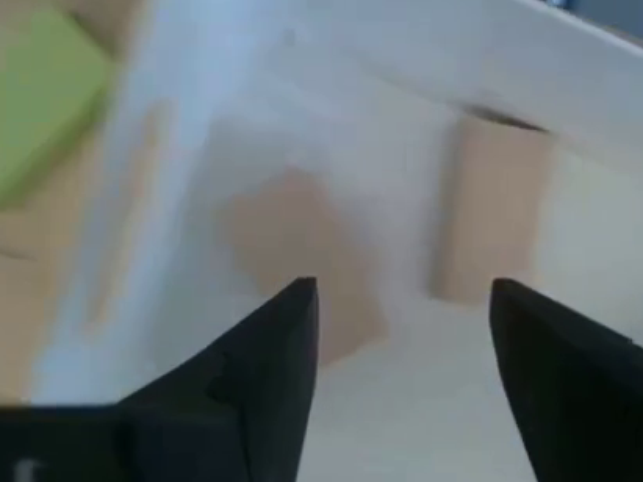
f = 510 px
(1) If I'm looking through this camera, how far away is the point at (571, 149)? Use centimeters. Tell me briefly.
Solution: The camera sees the point at (571, 149) at a depth of 18.2 centimeters.
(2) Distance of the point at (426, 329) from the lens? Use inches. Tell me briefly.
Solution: The camera sees the point at (426, 329) at a depth of 7.4 inches.
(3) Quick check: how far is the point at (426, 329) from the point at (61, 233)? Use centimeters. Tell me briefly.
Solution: The distance of the point at (426, 329) from the point at (61, 233) is about 13.0 centimeters.
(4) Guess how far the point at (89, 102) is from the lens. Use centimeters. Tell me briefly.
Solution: From the viewpoint of this photo, the point at (89, 102) is 16.0 centimeters away.
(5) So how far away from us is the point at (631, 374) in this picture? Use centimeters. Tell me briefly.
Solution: The range from the camera to the point at (631, 374) is 6.5 centimeters.
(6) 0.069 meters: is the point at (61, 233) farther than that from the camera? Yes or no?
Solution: yes
